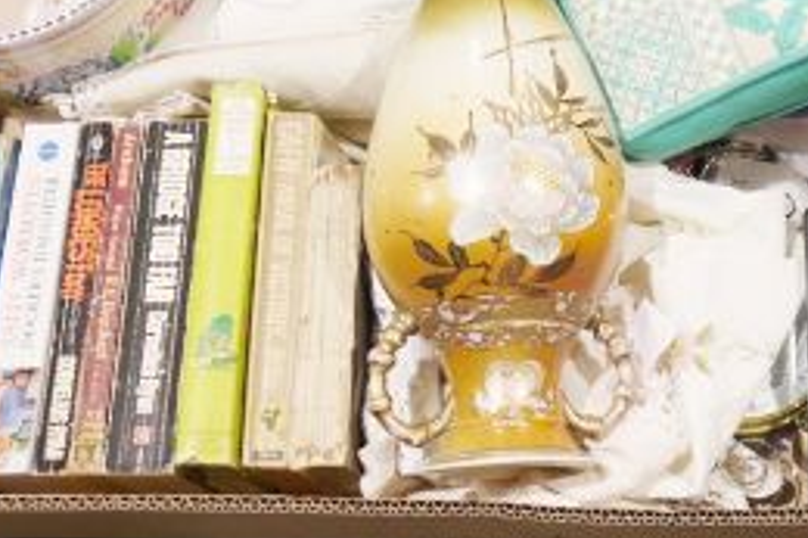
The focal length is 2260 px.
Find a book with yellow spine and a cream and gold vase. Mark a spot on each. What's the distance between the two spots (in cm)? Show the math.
Book with yellow spine: at (222, 290), depth ≈ 100.2 cm
Cream and gold vase: at (495, 209), depth ≈ 93.8 cm
Difference in the image plane ≈ 12.8 cm
Depth difference = 100.2 - 93.8 = 6.4 cm
Total distance = √(difference in the image plane² + depth difference²) = √(12.8² + 6.4²) = 14.3 cm
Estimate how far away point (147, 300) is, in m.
1.008
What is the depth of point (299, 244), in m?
1.021
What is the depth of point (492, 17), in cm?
98.3
